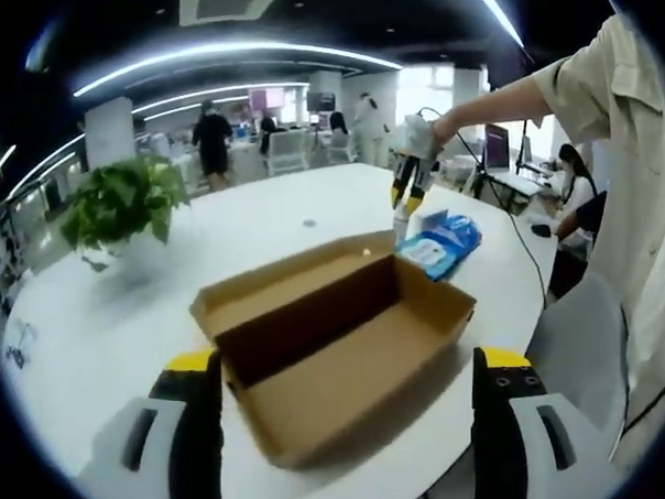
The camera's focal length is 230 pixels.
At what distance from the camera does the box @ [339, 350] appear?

I'd say 1.0 feet.

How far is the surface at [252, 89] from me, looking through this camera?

I'd estimate 8.5 feet.

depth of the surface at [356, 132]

I'd estimate 11.1 feet.

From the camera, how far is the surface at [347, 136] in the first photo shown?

Roughly 10.2 feet from the viewpoint.

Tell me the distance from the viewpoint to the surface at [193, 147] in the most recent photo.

7.5 feet from the camera.

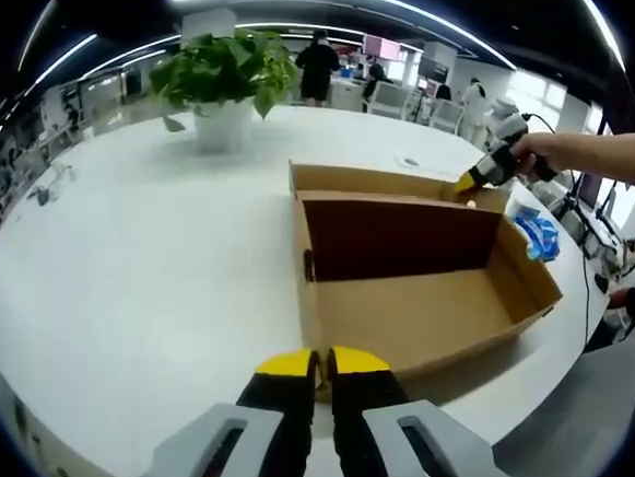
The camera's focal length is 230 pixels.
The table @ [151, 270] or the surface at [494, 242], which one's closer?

Pretty sure it's the table @ [151, 270].

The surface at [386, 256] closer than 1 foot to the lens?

yes

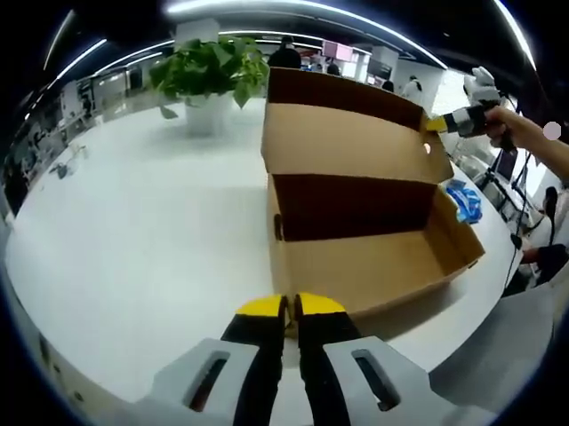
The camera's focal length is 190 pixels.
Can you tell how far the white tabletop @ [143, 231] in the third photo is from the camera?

Its depth is about 0.7 feet.

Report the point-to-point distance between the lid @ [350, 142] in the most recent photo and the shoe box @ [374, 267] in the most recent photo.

Close to 0.6 feet.

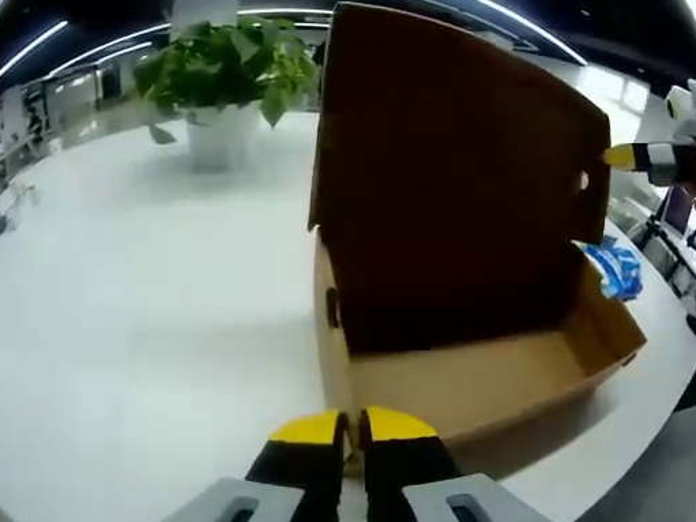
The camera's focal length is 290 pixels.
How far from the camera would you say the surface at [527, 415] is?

That's 0.4 feet.

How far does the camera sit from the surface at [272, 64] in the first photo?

Looks like 13.4 feet.

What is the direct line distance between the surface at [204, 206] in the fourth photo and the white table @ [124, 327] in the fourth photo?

I get 0.7 feet.

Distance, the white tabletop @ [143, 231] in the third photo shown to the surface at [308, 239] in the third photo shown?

roughly 0.8 feet

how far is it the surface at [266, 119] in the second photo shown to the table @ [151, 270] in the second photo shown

It comes to 2.2 feet.

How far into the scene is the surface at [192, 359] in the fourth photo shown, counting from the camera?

Roughly 0.7 feet.

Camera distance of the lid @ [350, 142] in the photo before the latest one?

I'd estimate 0.8 feet.

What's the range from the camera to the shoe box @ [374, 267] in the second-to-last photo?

The depth is 0.7 feet.

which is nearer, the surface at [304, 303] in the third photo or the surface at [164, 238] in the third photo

The surface at [304, 303] in the third photo, by the look of it.

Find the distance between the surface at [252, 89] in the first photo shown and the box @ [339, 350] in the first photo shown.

Just about 11.5 feet.

